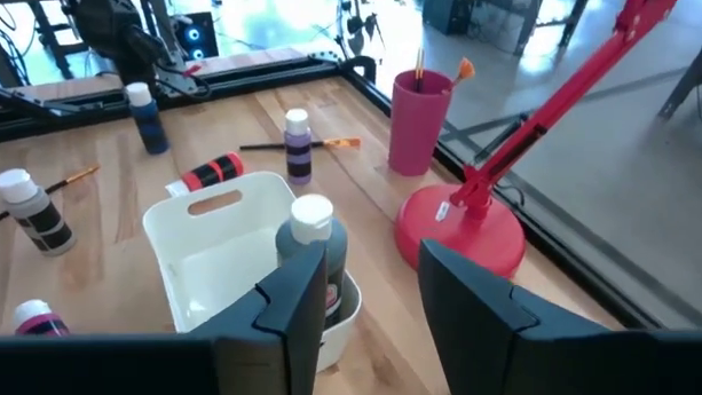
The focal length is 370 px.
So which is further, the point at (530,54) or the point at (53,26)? The point at (530,54).
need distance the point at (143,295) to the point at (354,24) About 2.42 meters.
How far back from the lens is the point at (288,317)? About 0.06 meters.
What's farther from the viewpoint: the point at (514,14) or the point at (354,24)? The point at (514,14).
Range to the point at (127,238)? About 0.42 meters.
